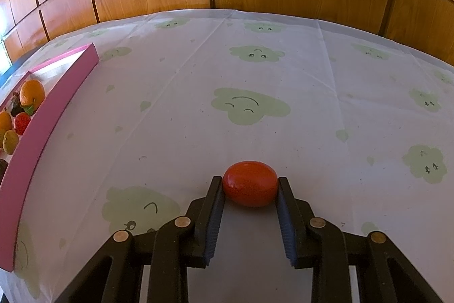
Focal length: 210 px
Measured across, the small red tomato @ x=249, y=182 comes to 3.0 centimetres.
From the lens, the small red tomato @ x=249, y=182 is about 10.7 centimetres away.
